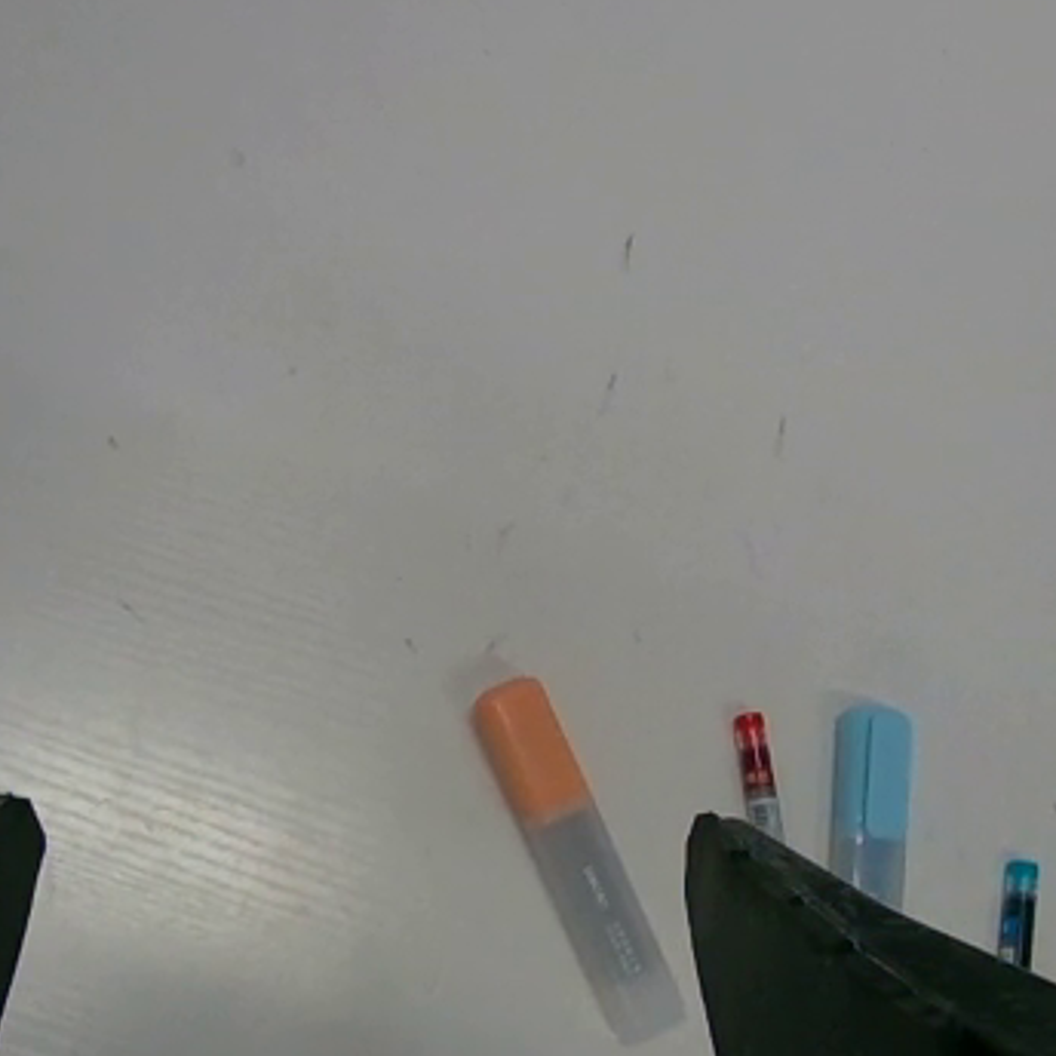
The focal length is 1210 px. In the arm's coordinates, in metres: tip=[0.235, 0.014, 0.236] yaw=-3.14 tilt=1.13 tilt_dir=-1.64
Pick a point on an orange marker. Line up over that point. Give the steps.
Orange marker: pixel (541, 781)
Going straight down, the gripper lands at: (267, 925)
Offset right in the picture ≈ 0.081 m
Offset up in the picture ≈ 0.045 m
Picture right, in the arm's axes = (cos(yaw), sin(yaw)) = (cos(-3.14), sin(-3.14)) = (-1.000, -0.002)
Picture up, in the arm's axes = (-sin(yaw), cos(yaw)) = (0.002, -1.000)
Move = offset right × picture right + offset up × picture up = 0.081 × (-1.000, -0.002) + 0.045 × (0.002, -1.000) = (-0.081, -0.045) m
Target = tip + move = (0.235, 0.014) + (-0.081, -0.045) = (0.154, -0.031) m
Length of the move = √((-0.081)² + (-0.045)²) = 0.093 m
Lined up before moving (within 0.02 m)? 0.093 ≥ 0.02, so no
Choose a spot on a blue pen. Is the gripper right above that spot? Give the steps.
Blue pen: pixel (1020, 879)
Going straight down, the gripper lands at: (267, 925)
Offset right in the picture ≈ 0.249 m
Offset up in the picture ≈ 0.020 m
Picture right, in the arm's axes = (cos(yaw), sin(yaw)) = (cos(-3.14), sin(-3.14)) = (-1.000, -0.002)
Picture up, in the arm's axes = (-sin(yaw), cos(yaw)) = (0.002, -1.000)
Move = offset right × picture right + offset up × picture up = 0.249 × (-1.000, -0.002) + 0.020 × (0.002, -1.000) = (-0.249, -0.020) m
Target = tip + move = (0.235, 0.014) + (-0.249, -0.020) = (-0.014, -0.006) m
Length of the move = √((-0.249)² + (-0.020)²) = 0.250 m
Lined up (within 0.02 m)? 0.250 ≥ 0.02, so no
